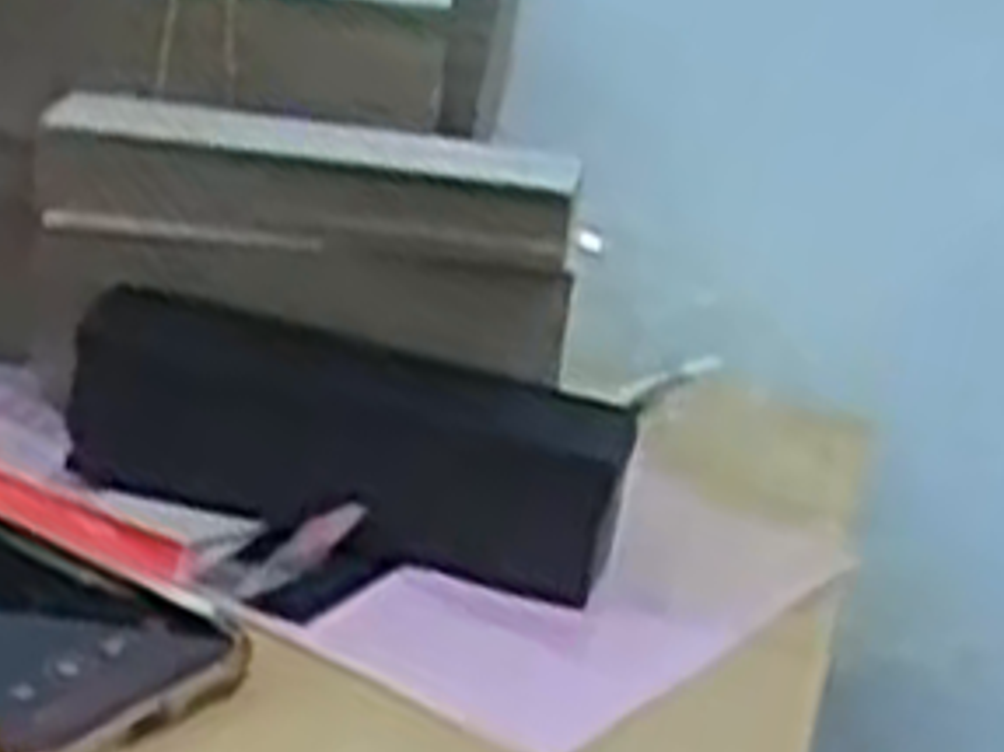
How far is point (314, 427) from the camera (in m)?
0.59
